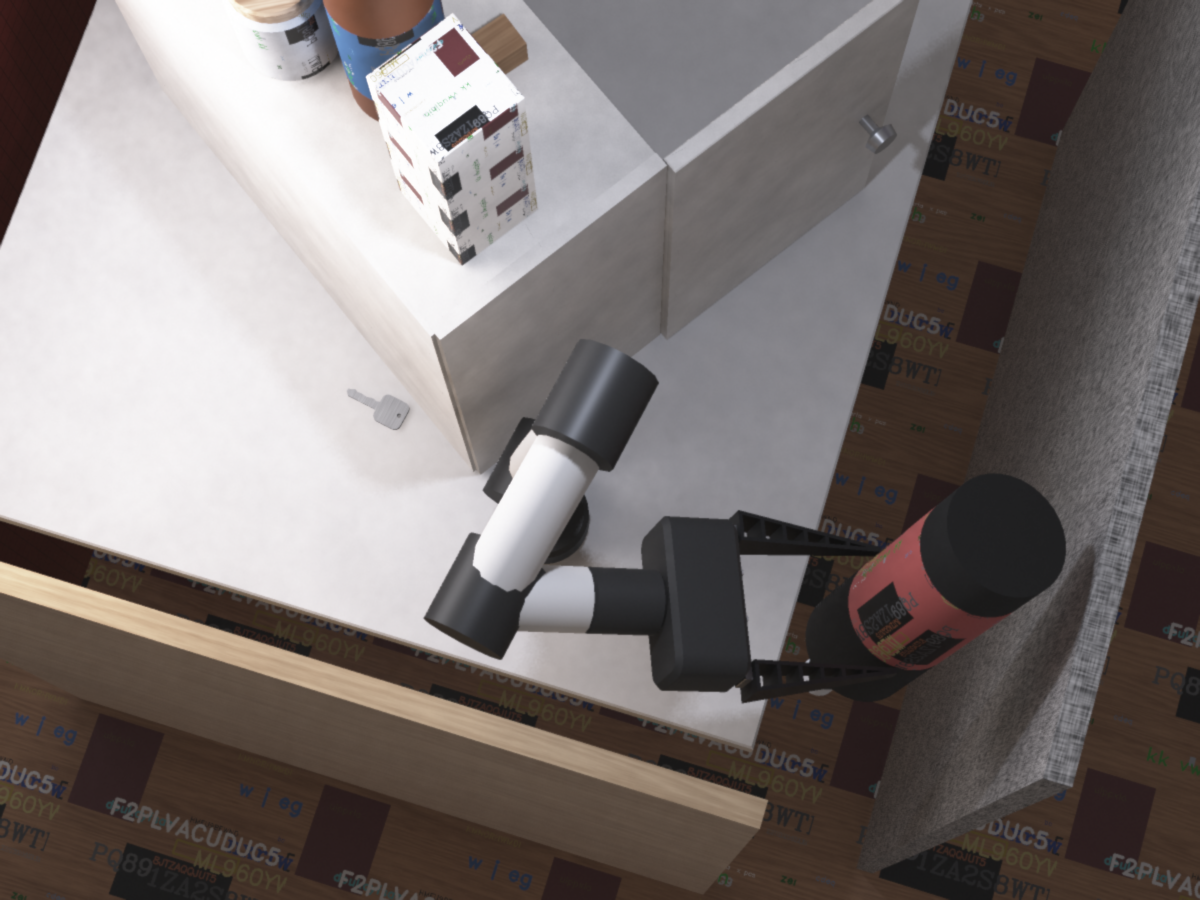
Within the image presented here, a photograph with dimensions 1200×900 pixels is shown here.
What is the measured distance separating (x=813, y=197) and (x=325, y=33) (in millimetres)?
528

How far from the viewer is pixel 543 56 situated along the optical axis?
5.162 feet

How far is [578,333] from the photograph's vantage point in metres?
1.765

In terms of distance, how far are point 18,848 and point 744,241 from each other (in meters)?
1.334

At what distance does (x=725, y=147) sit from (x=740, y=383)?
0.402 metres

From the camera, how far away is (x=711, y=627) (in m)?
1.491

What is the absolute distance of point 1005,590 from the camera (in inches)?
56.12

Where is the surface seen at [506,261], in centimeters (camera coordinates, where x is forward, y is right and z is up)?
(153.7, -6.6, 13.3)

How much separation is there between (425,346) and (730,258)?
1.230 ft

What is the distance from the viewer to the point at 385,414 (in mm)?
1945

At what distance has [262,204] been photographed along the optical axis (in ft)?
6.357

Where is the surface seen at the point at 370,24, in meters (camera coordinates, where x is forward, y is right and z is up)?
(1.395, -0.147, 0.272)

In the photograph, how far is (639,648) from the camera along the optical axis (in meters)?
1.896

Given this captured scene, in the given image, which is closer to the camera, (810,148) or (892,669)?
(892,669)

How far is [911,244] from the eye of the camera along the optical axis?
9.267 feet

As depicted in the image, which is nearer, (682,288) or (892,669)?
(892,669)
